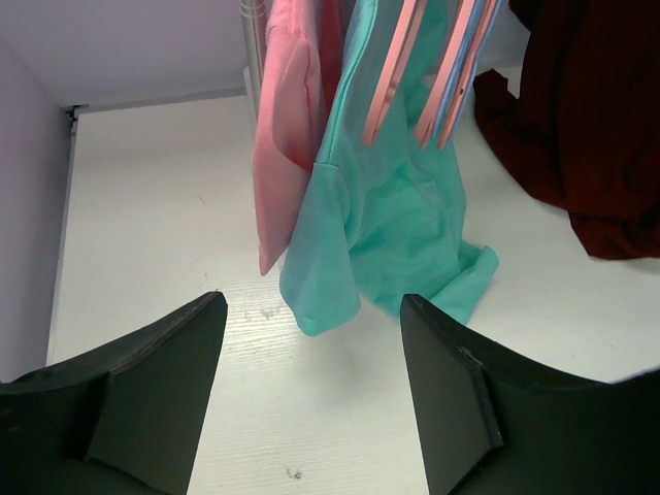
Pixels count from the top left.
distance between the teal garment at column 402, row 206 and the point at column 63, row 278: 46.9 centimetres
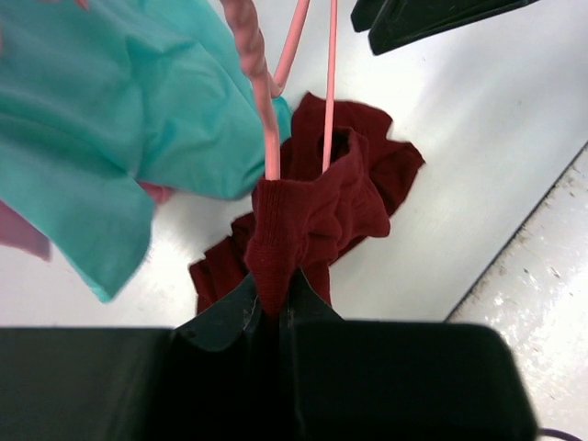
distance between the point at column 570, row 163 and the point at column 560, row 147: 2.2 centimetres
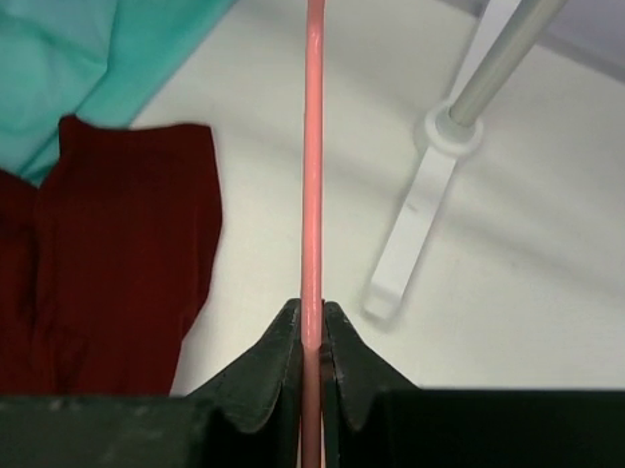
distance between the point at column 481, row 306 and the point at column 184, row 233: 25.7 centimetres
